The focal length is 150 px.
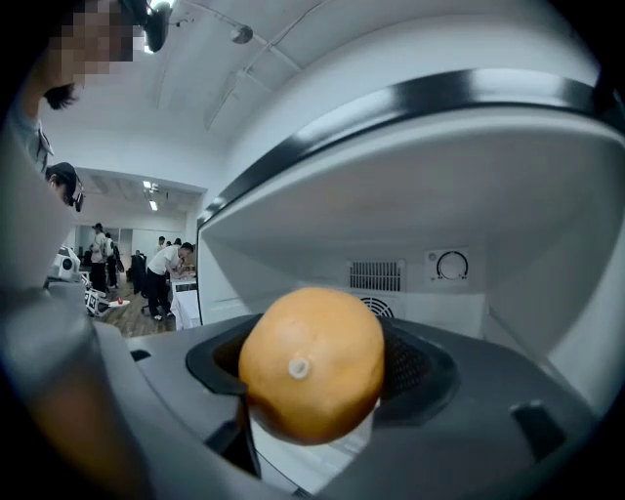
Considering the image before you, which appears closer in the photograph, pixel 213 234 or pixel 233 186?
pixel 233 186

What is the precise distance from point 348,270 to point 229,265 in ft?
0.686

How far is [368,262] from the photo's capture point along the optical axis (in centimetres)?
24.7

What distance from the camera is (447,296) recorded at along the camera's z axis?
0.540ft

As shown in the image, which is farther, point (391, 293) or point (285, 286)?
point (285, 286)

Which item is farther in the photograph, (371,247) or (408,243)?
(371,247)

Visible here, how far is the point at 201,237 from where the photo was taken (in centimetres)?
18.8

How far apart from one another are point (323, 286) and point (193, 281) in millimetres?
2641

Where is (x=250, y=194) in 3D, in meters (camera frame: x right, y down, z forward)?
(-0.042, -0.032, 0.086)

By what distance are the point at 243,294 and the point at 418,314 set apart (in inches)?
11.40

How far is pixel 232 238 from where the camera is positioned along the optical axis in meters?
0.199

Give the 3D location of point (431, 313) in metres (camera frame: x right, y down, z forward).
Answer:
(0.173, 0.103, 0.176)

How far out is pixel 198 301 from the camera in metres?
0.190

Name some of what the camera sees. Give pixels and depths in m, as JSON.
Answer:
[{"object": "dial", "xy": [451, 264], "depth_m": 0.165}, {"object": "vent grille", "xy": [377, 274], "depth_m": 0.236}, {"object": "orange", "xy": [311, 363], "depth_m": 0.064}]

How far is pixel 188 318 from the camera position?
0.696 metres

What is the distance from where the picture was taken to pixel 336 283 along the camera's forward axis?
0.284 m

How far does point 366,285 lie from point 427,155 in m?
0.237

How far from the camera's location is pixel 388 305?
0.698ft
